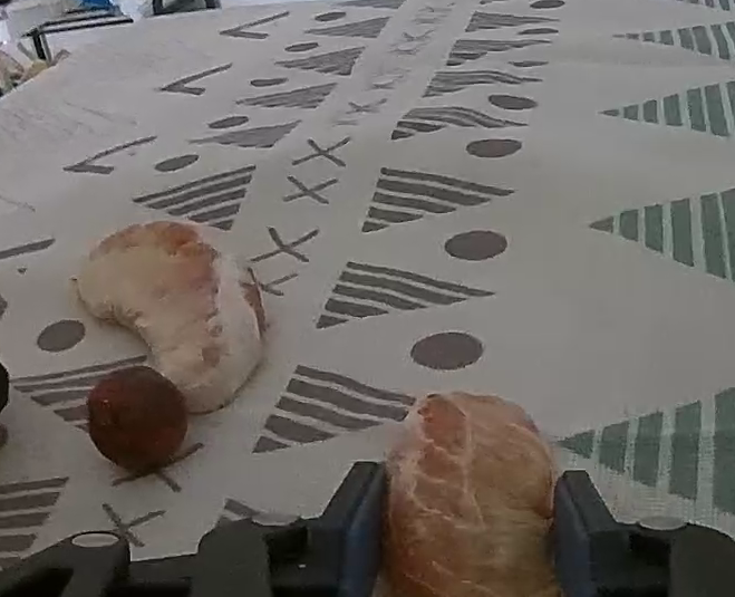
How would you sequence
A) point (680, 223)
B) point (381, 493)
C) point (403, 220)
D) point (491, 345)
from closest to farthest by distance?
point (381, 493) → point (491, 345) → point (680, 223) → point (403, 220)

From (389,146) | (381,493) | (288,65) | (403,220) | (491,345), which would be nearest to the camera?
(381,493)

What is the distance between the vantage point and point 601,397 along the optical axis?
19.3cm

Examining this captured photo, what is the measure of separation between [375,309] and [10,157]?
248 mm

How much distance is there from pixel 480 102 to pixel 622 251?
119mm

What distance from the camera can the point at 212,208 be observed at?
0.297m

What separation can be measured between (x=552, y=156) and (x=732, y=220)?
7.0 cm

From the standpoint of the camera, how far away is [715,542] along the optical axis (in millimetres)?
86

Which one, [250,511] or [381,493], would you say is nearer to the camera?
[381,493]

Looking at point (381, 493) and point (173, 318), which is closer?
point (381, 493)

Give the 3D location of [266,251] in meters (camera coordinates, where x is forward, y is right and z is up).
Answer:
(0.275, -0.034, 0.015)

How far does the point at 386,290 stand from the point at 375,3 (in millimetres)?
291

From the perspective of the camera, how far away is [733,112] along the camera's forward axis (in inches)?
11.55

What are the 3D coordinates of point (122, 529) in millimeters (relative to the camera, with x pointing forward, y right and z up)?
(189, -60, -55)

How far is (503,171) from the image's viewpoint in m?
0.281

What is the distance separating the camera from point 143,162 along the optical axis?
0.342 meters

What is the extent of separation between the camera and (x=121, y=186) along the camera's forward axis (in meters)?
0.324

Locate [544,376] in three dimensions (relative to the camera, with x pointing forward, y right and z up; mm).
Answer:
(203, 44, -19)

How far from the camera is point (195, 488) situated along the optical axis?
0.196 metres

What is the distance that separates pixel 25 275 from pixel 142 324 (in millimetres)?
77

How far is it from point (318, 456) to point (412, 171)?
12.7 centimetres

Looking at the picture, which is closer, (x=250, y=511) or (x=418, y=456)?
(x=418, y=456)

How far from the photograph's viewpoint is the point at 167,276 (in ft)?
0.802
